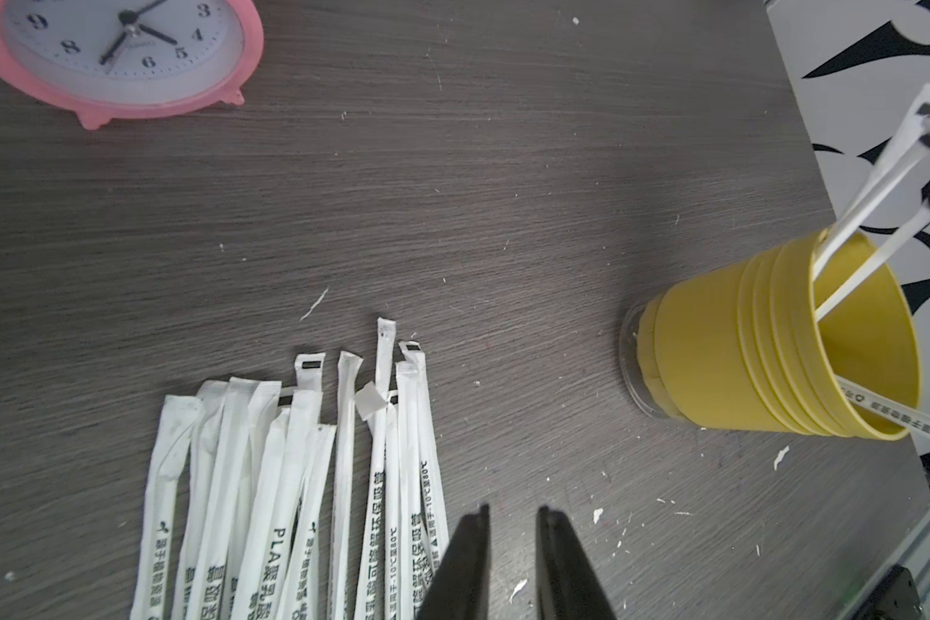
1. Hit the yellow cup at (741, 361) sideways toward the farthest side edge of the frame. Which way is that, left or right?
left
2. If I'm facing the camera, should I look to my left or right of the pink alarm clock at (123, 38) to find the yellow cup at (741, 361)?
left
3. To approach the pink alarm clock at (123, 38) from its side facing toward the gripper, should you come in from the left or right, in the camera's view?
right
